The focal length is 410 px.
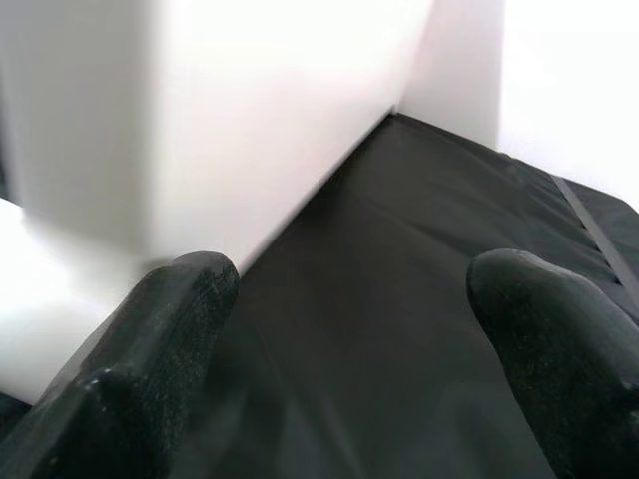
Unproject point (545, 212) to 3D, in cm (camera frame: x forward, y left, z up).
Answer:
(40.7, -23.1, 2.0)

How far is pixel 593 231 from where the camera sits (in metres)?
0.405

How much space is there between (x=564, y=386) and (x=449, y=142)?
505 millimetres

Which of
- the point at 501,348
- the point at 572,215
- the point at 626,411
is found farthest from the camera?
the point at 572,215

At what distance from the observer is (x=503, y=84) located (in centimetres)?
53.3

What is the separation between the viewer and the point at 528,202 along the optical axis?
418mm

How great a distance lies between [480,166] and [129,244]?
453 millimetres

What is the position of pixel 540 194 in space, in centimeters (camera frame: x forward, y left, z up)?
(45.3, -25.1, 4.3)

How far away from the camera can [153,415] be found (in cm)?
6.1

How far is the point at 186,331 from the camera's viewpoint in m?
0.070

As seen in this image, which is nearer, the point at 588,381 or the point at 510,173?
the point at 588,381

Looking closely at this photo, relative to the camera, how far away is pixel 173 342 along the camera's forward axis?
0.066m

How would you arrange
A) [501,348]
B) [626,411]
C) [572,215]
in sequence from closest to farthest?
1. [626,411]
2. [501,348]
3. [572,215]

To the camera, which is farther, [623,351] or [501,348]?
[501,348]

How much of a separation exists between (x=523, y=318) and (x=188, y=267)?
0.066 meters

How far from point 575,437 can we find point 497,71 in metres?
0.561

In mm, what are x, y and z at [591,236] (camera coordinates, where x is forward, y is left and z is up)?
(390, -266, -4)

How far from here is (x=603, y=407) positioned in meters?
0.058

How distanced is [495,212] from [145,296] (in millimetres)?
351

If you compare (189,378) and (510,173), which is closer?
(189,378)

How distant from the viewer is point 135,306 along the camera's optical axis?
0.068 m

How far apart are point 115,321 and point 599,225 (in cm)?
49.4

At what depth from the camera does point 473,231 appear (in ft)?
1.037
